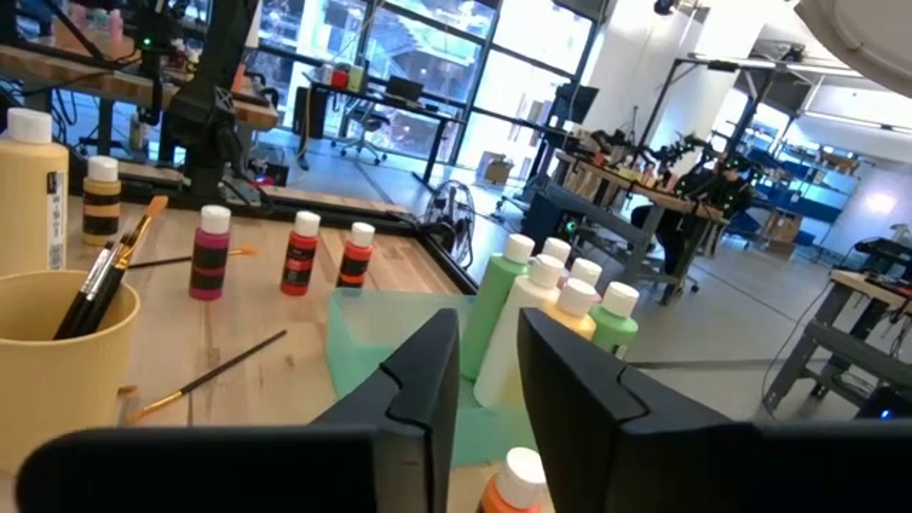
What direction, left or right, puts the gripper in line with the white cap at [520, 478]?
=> That's right.
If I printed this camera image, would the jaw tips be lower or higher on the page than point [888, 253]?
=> In the camera image, the jaw tips appear lower than point [888, 253].
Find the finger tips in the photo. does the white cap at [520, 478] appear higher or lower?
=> In the photo, the white cap at [520, 478] appears lower than the finger tips.
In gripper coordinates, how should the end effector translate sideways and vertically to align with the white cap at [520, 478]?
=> The gripper should go 0.027 m to the right and 0.154 m down.
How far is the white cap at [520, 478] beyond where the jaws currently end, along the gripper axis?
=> Roughly 0.102 m.
